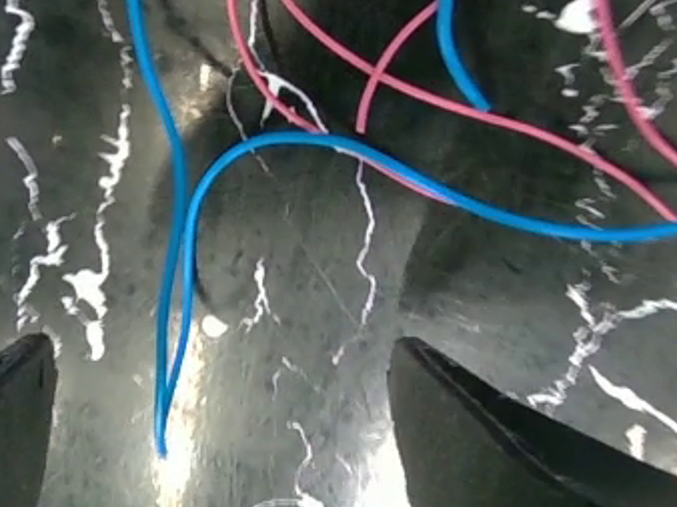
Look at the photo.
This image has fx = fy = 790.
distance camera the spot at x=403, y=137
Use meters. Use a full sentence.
The camera is separated from the spot at x=403, y=137 by 0.141 meters.
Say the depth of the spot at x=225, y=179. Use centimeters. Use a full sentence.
The distance between the lens and the spot at x=225, y=179 is 15.3 centimeters.
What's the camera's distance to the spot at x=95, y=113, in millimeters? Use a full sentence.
The spot at x=95, y=113 appears at a camera distance of 151 millimeters.
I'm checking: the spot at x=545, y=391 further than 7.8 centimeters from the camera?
yes
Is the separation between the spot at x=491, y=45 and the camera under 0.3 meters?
yes
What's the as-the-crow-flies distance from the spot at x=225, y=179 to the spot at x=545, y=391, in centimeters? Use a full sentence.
A straight line from the spot at x=225, y=179 to the spot at x=545, y=391 would be 7.7 centimeters long.
